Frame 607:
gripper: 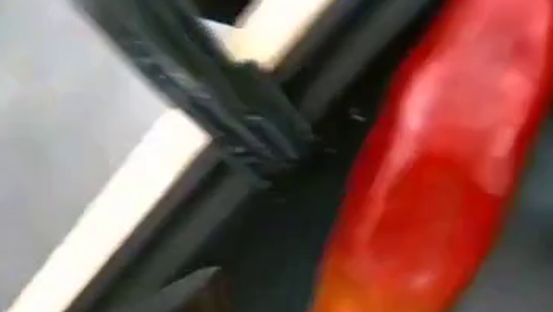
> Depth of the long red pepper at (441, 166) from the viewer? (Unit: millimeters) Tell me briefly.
The long red pepper at (441, 166) sits about 118 millimetres away.
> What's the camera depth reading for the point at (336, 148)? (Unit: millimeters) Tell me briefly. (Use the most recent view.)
About 159 millimetres.
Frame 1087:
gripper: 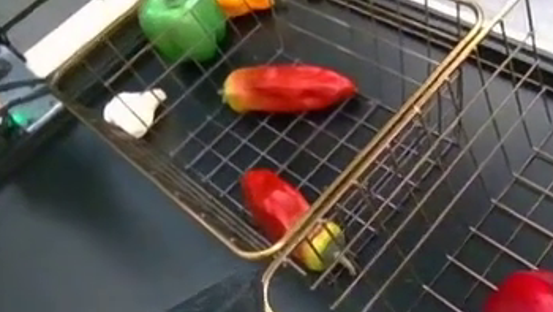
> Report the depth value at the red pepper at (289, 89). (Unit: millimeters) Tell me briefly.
I'd estimate 484 millimetres.
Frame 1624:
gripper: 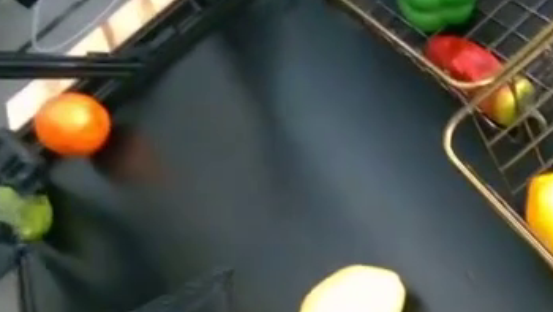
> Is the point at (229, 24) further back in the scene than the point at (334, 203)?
Yes
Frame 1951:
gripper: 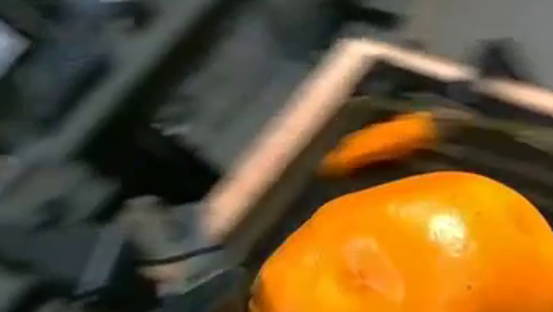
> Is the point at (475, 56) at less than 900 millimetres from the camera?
Yes
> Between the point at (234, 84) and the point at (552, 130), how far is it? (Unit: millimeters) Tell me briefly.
About 2834 millimetres.
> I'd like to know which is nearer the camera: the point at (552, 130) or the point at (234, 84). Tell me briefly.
The point at (552, 130) is nearer the lens.
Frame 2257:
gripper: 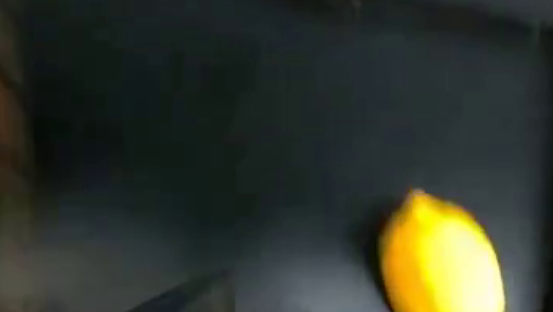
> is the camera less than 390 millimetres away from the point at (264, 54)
Yes
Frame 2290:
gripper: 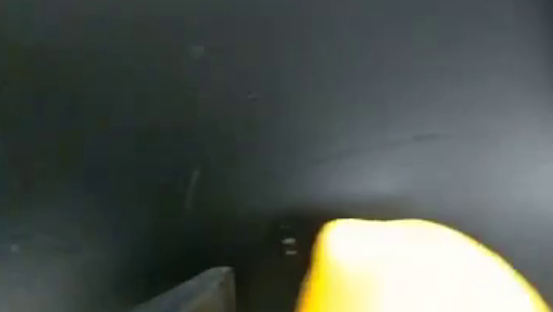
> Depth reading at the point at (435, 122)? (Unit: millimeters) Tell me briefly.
Roughly 131 millimetres from the viewpoint.
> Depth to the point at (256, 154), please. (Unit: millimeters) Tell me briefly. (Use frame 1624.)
536 millimetres from the camera.
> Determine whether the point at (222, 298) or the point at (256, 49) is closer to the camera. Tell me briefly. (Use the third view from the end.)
The closer one is the point at (222, 298).
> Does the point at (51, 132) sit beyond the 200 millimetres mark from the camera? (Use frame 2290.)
No
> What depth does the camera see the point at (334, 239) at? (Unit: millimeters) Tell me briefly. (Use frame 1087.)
The camera is 392 millimetres from the point at (334, 239).
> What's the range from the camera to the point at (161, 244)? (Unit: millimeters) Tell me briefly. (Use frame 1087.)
478 millimetres, roughly.
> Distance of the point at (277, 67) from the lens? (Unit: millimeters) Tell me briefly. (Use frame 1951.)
About 2897 millimetres from the camera.
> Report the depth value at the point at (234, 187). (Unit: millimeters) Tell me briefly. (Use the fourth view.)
Looks like 705 millimetres.
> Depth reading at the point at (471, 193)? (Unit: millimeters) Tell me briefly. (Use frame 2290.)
It's roughly 131 millimetres from the lens.
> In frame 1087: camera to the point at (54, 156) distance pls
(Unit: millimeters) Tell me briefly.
It's roughly 612 millimetres from the lens.
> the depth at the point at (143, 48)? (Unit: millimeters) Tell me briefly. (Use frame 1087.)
About 660 millimetres from the camera.
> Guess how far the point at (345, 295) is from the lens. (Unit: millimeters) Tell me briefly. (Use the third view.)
The point at (345, 295) sits about 345 millimetres away.
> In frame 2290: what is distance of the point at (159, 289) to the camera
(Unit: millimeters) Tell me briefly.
Somewhere near 128 millimetres.
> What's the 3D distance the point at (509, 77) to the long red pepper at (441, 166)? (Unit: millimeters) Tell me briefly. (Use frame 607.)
Straight line: 26 millimetres.
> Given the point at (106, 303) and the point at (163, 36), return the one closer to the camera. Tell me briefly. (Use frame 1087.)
Pretty sure it's the point at (106, 303).
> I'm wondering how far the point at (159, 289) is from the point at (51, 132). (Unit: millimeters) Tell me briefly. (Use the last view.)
Roughly 44 millimetres in a straight line.
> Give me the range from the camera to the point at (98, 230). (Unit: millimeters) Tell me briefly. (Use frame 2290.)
About 128 millimetres from the camera.
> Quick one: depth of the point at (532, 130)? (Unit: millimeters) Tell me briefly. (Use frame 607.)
I'd say 115 millimetres.
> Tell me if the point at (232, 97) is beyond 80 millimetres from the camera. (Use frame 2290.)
Yes
